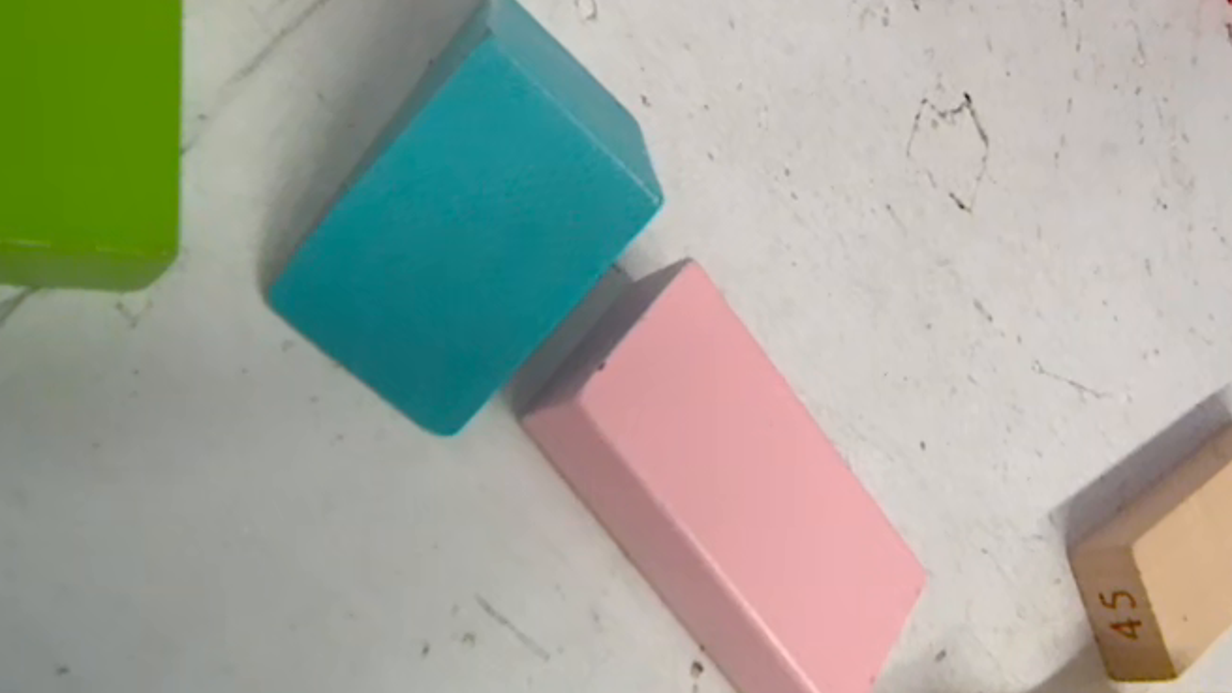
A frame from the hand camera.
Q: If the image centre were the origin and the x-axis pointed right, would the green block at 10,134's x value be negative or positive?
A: negative
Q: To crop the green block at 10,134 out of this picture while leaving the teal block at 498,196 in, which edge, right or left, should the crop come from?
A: left
